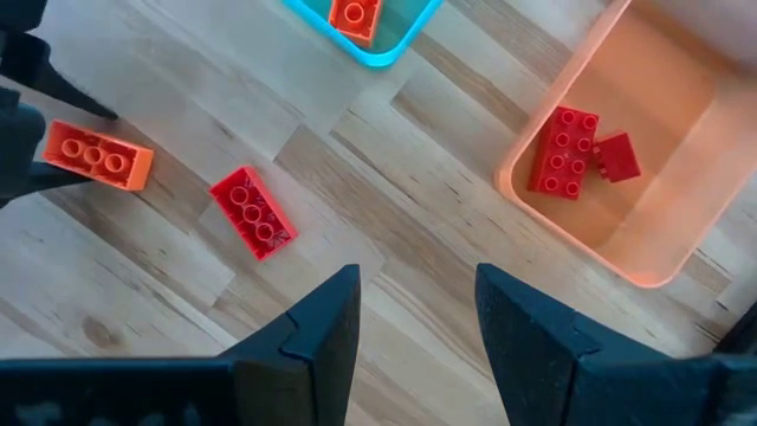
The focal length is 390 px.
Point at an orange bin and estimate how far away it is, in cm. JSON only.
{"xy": [658, 72], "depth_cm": 29.3}
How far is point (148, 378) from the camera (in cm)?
3.5
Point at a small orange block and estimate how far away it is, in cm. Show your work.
Pixel: (88, 153)
Endpoints: (91, 176), (104, 134)
Apparent span = √((104 − 91)² + (176 − 134)²) = 44 px
Actual span ≈ 3.3 cm
Depth = focal length × actual span / apparent span = 390 × 3.3 / 44 = 29.2 cm
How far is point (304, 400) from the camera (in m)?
0.056
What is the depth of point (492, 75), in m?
0.295
